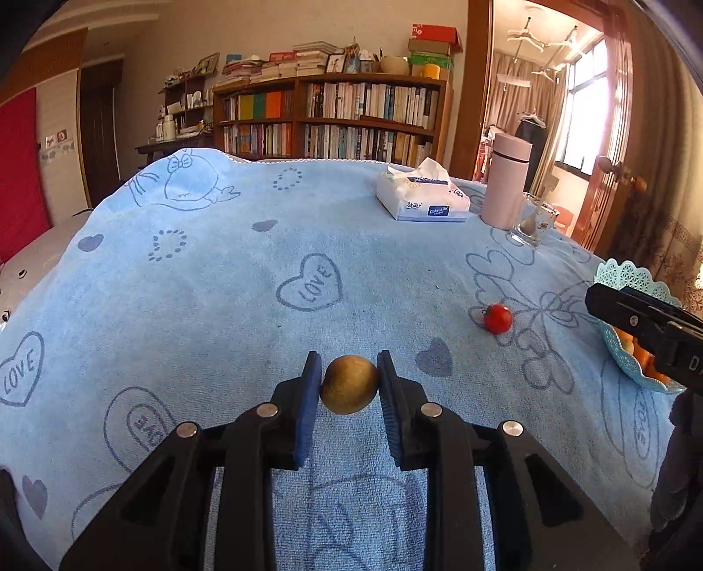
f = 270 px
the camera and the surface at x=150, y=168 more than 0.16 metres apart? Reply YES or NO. YES
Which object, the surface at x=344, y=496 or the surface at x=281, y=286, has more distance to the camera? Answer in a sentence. Of the surface at x=344, y=496 and the surface at x=281, y=286, the more remote from the camera is the surface at x=281, y=286.
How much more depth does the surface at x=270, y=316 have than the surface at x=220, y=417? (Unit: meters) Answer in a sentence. Along the optical axis, the surface at x=270, y=316 is offset behind the surface at x=220, y=417 by 0.070 metres.
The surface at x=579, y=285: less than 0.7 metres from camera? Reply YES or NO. YES
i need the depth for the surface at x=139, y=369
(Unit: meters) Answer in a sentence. The distance from the camera to the surface at x=139, y=369 is 0.151 metres.
